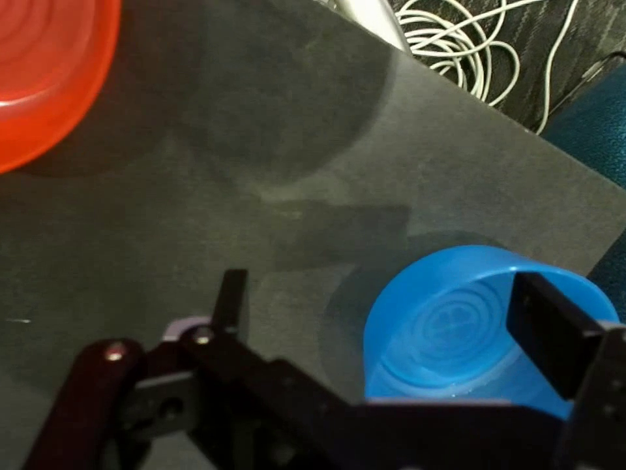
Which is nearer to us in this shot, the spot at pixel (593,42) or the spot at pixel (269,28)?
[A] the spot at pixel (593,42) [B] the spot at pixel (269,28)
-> B
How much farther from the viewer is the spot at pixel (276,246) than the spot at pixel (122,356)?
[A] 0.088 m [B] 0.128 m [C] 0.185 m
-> B
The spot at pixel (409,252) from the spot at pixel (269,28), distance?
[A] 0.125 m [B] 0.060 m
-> A
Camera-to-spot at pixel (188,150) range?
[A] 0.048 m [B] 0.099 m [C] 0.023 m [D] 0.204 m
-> D
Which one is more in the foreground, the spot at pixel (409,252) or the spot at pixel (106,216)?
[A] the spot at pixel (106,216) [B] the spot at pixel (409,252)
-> A
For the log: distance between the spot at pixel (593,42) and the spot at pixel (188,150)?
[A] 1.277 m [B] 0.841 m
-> A
